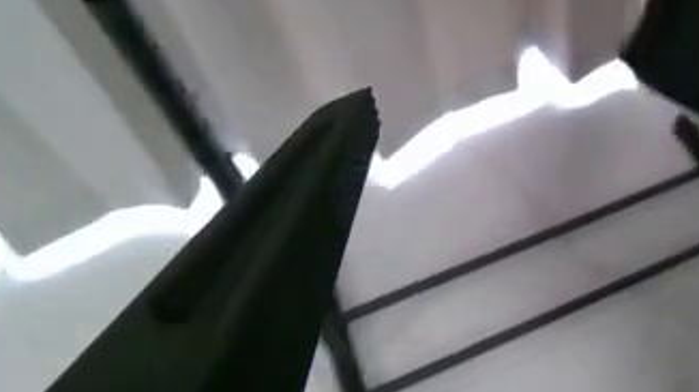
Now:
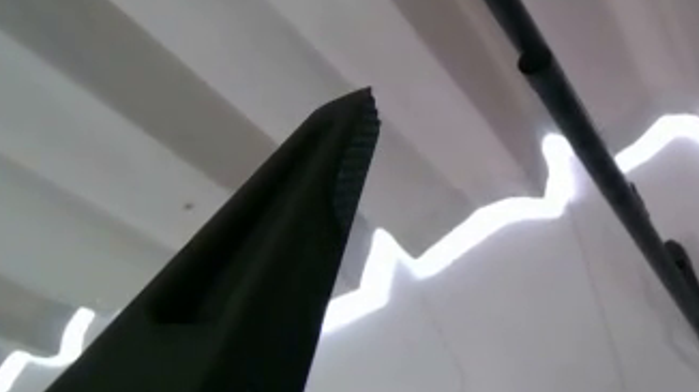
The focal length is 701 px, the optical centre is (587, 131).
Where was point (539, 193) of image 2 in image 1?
[184, 204]
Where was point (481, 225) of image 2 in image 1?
[110, 231]
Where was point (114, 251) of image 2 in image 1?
out of view
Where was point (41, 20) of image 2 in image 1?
out of view
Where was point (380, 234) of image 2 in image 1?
out of view
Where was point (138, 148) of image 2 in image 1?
out of view
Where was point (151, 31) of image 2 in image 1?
out of view
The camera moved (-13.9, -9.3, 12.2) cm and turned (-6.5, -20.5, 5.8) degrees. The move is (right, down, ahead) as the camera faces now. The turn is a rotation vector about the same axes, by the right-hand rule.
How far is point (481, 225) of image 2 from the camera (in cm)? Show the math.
Same point in image 1: (110, 231)
Lens distortion: too large to triangulate
Estimated depth ~ 126.3 cm
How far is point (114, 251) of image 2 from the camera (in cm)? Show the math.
Same point in image 1: out of view, so can't triangulate
Estimated depth ~ 103.2 cm
